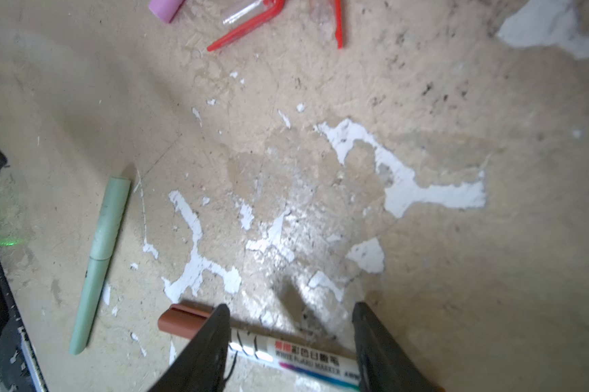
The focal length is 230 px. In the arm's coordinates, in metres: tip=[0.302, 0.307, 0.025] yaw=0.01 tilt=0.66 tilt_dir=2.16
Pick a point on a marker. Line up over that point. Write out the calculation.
Marker: pixel (299, 353)
Spot straight below the gripper: (302, 304)
Gap right in the image ≈ 0.000 m
Gap up in the image ≈ -0.020 m
Image right, in the arm's axes = (cos(yaw), sin(yaw)) = (cos(0.01), sin(0.01)) = (1.000, 0.010)
Image up, in the arm's axes = (-sin(yaw), cos(yaw)) = (-0.010, 1.000)
Move = gap right · image right + gap up · image up = 0.000 · (1.000, 0.010) + (-0.020) · (-0.010, 1.000) = (0.000, -0.020) m
Target = tip + move = (0.302, 0.307) + (0.000, -0.020) = (0.302, 0.287) m
Length of the move = √(0.000² + (-0.020)²) = 0.02000 m
Already lined up (within 0.02 m)? 0.02000 ≥ 0.02, so no
